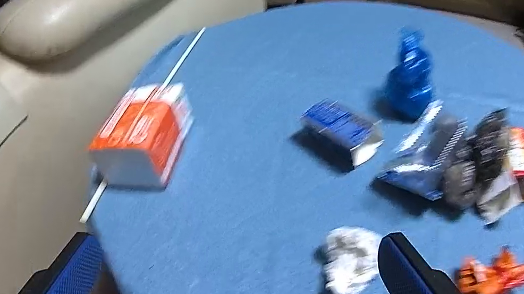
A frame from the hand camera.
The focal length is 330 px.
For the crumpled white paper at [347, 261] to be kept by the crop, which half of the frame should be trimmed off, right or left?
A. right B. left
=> B
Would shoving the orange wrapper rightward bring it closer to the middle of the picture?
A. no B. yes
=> A
